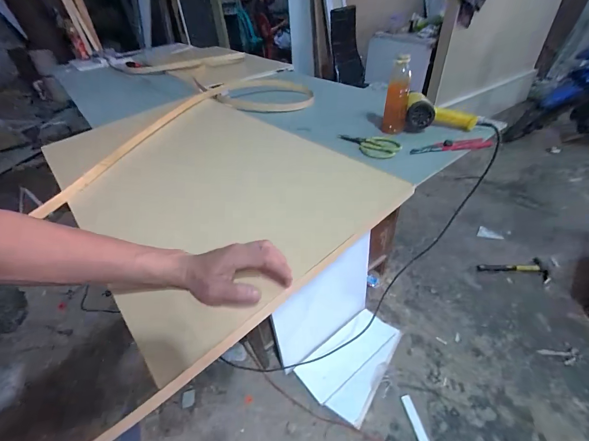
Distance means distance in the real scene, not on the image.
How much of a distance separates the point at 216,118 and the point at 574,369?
158.1cm

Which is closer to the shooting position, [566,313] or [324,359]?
[324,359]

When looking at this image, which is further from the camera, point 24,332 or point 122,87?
point 122,87

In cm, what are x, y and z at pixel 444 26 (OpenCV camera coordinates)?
(111.0, -144.1, 214.3)

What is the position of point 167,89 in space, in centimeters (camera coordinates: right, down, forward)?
(-67.0, -69.5, 153.2)

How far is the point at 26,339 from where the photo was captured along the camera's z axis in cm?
133.0

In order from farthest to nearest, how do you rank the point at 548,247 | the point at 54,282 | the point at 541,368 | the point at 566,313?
the point at 548,247 → the point at 566,313 → the point at 541,368 → the point at 54,282

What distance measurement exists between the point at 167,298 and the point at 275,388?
2.778 ft

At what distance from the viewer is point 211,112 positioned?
93.2 centimetres

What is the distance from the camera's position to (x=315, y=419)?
3.273 feet

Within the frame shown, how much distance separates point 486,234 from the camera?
1652 millimetres

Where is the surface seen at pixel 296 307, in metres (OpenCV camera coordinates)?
(0.006, 0.321, 1.070)

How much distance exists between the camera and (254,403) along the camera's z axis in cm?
105.0

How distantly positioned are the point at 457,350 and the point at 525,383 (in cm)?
23.1

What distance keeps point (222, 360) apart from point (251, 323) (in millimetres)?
900

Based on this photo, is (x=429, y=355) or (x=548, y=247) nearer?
(x=429, y=355)

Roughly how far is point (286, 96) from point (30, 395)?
1.550 metres

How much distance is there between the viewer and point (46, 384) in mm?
1164

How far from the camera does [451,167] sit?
6.369 feet

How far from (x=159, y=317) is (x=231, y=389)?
33.11 inches

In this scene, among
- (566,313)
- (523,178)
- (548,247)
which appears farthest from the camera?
(523,178)

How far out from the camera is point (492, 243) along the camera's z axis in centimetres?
160.0

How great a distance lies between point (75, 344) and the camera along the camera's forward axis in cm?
130.3
